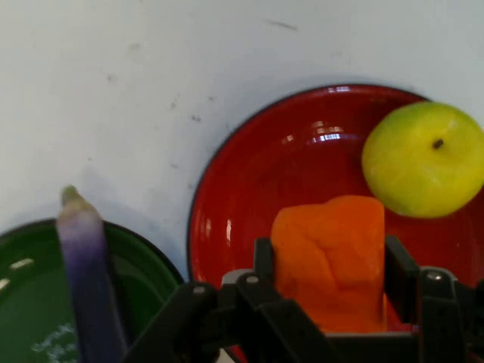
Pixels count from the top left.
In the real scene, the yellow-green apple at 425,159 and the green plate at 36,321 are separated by 12.1 in, point to point.
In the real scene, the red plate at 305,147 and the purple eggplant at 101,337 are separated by 8.1 in, point to point.
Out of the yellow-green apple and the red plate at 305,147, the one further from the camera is the red plate.
